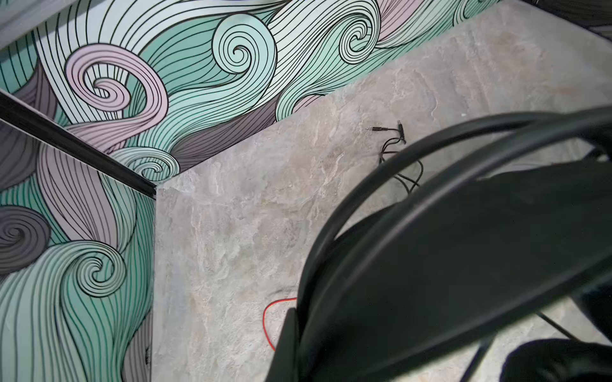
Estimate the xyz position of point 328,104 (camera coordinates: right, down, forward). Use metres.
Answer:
(0.074, -0.239, 0.599)

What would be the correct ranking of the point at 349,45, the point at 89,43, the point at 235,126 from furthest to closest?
the point at 235,126, the point at 349,45, the point at 89,43

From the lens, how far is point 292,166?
0.546 meters

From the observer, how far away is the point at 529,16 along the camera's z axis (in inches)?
20.71

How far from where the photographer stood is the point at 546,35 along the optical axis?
0.491 m

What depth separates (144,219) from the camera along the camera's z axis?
0.640 metres

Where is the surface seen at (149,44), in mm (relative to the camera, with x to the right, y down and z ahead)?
(-305, -286, 432)

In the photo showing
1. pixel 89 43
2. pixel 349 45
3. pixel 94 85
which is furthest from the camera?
pixel 349 45

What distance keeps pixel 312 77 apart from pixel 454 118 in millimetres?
360

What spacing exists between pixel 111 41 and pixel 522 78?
0.844m

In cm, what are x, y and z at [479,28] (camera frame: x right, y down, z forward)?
(46.1, -40.7, 55.5)

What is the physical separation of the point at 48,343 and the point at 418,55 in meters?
0.970

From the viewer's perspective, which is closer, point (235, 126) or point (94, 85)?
point (94, 85)

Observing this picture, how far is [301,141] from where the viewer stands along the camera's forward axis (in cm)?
57.2

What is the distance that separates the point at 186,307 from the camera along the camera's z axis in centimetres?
46.9

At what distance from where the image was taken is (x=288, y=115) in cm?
62.8

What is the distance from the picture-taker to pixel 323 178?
0.504m

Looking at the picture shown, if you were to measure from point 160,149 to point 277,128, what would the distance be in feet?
1.106

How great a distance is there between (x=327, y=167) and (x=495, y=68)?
44.1cm

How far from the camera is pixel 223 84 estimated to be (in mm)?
535

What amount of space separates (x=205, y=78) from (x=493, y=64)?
67.7 centimetres

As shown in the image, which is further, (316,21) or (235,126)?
(235,126)

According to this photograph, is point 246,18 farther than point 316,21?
No
